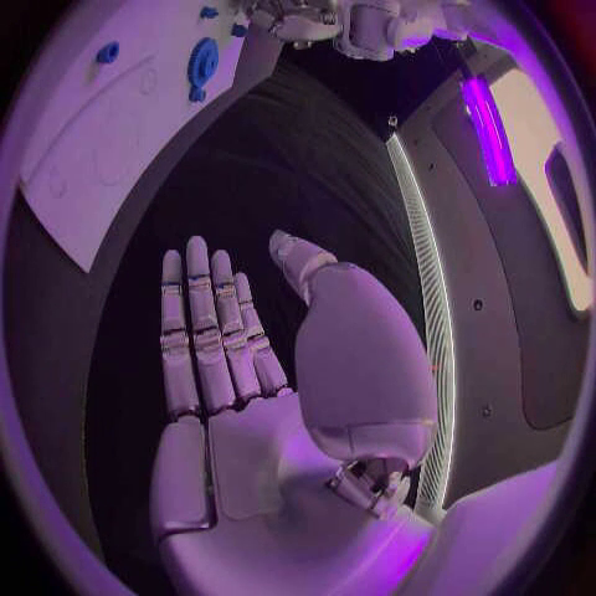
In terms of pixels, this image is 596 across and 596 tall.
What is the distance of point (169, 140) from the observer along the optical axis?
0.526ft
